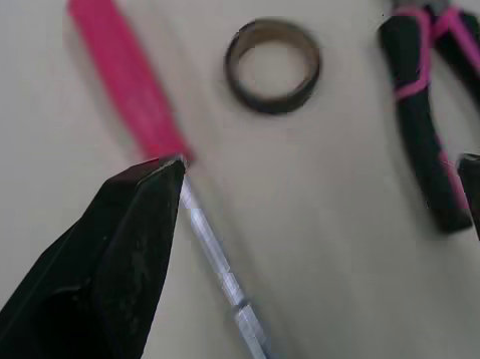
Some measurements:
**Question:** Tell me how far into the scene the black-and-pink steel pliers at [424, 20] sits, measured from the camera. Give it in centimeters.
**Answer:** Maybe 17.3 centimeters.

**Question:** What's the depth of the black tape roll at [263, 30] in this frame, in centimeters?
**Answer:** I'd estimate 17.5 centimeters.

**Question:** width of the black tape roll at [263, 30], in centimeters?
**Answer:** Around 3.9 centimeters, I'd say.

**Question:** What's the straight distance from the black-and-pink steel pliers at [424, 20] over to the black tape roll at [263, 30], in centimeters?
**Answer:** Close to 7.0 centimeters.

